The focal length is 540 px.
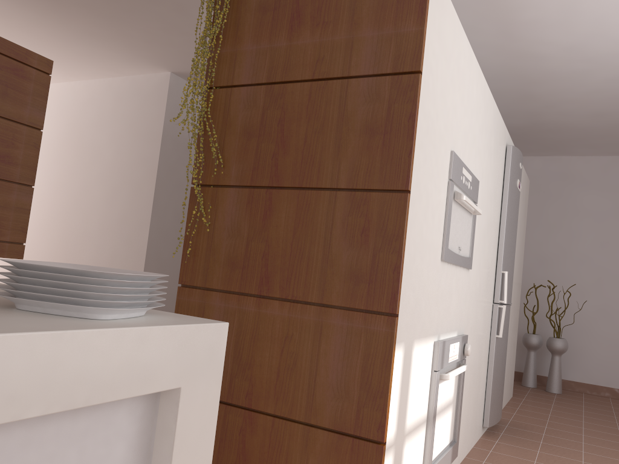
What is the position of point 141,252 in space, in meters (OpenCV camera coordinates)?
(-1.42, 0.17, 4.52)

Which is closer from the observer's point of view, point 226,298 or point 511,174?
point 226,298

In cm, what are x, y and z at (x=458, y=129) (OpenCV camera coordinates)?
(64, -44, 230)

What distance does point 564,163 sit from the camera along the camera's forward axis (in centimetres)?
588

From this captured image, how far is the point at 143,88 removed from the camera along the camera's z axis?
475 centimetres

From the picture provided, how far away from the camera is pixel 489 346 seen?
3.45 metres

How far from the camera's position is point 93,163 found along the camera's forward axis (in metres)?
4.92

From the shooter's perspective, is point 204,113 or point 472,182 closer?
point 204,113

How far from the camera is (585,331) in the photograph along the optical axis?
5.60 metres

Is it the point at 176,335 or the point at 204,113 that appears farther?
the point at 204,113

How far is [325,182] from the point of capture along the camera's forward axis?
187 centimetres

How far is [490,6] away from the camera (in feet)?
9.84

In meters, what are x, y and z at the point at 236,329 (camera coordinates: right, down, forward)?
(-0.27, 0.36, 1.97)

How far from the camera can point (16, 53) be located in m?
3.01

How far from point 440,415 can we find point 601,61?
2.64m

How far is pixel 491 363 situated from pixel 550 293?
2334 mm

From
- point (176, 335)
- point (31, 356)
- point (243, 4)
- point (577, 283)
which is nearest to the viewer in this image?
point (31, 356)

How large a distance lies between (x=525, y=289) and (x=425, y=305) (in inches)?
172

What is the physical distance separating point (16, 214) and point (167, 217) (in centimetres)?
169

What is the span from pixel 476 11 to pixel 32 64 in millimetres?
2578

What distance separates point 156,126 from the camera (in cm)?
462

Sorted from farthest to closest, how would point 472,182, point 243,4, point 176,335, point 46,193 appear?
point 46,193, point 472,182, point 243,4, point 176,335

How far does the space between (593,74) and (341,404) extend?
3.20 m
